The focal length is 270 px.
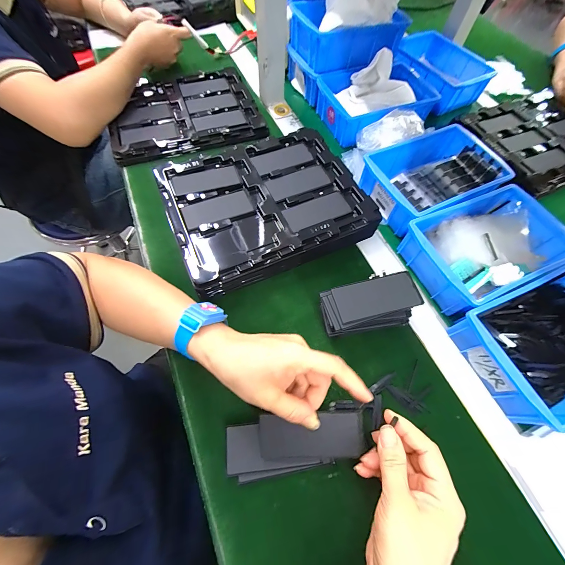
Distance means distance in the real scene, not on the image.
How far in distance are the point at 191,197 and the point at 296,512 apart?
397mm

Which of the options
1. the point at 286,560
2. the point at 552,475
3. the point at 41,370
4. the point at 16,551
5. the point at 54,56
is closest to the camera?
the point at 16,551

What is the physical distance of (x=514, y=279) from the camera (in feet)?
1.096

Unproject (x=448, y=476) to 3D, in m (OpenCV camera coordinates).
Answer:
(0.134, 0.158, 0.216)

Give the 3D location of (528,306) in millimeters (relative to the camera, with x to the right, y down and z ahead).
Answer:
(325, 32, 352)

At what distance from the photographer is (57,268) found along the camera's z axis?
277 millimetres

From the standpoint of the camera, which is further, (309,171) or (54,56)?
(54,56)

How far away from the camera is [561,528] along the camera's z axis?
10.27 inches

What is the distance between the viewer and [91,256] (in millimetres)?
322

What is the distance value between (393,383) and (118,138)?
1.879 ft

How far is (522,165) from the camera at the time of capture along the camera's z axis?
471 mm

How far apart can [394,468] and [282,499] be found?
12.5 centimetres

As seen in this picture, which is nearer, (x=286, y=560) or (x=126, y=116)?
(x=286, y=560)

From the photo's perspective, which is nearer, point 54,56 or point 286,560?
point 286,560

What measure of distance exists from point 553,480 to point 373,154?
1.477 feet

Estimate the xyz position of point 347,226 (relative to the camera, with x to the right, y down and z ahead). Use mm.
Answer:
(92, -79, 378)

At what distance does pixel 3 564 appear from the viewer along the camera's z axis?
5.65 inches

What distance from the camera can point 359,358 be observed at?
32.9 centimetres

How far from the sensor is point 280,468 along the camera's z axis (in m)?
0.269

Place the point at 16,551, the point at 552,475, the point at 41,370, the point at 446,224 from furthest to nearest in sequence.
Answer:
the point at 446,224 > the point at 552,475 > the point at 41,370 > the point at 16,551

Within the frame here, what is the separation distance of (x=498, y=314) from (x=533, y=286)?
5.1cm

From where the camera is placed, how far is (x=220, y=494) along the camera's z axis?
0.268 metres

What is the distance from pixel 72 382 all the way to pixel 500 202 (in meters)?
0.591
